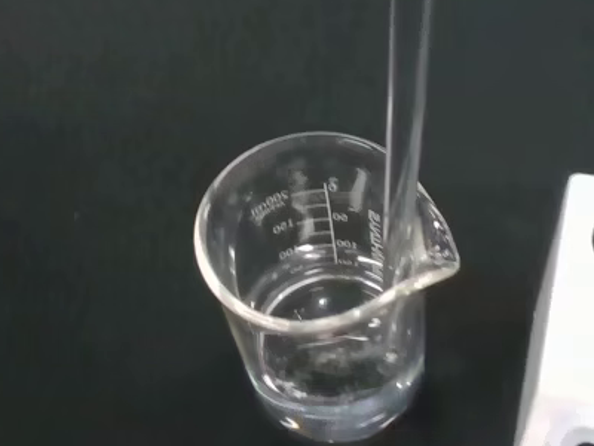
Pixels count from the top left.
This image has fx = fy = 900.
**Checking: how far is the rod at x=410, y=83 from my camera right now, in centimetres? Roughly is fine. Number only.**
41

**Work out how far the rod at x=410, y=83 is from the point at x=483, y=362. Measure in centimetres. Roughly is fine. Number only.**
14

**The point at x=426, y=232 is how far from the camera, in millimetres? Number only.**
267

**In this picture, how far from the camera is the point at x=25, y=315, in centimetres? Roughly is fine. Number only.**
36

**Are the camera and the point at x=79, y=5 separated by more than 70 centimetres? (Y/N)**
N

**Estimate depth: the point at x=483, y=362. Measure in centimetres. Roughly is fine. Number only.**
33

